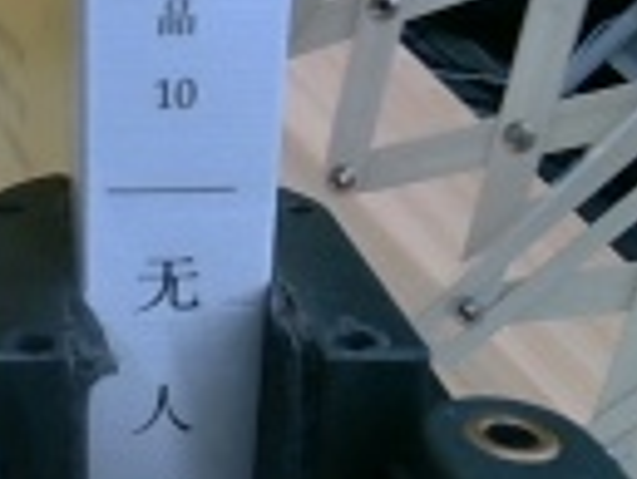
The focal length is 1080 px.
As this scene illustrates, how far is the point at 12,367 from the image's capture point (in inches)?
2.86

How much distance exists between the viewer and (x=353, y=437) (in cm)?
7.8

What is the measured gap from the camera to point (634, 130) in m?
0.321

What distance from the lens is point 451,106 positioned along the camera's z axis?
1.820 feet

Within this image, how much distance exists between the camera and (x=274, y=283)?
0.281 feet

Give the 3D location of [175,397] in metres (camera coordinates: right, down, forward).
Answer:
(-0.011, 0.012, 0.084)

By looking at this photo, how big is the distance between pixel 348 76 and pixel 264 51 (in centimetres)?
29.7

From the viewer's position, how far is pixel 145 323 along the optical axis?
0.081 meters

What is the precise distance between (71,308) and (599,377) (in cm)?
41.7

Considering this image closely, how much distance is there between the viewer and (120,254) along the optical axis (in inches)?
3.10

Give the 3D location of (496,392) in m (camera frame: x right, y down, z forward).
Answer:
(0.061, 0.055, 0.422)

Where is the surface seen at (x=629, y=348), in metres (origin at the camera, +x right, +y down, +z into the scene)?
(0.087, 0.031, 0.346)

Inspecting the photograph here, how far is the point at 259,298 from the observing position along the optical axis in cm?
8.3

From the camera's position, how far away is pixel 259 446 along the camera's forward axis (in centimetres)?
8.6
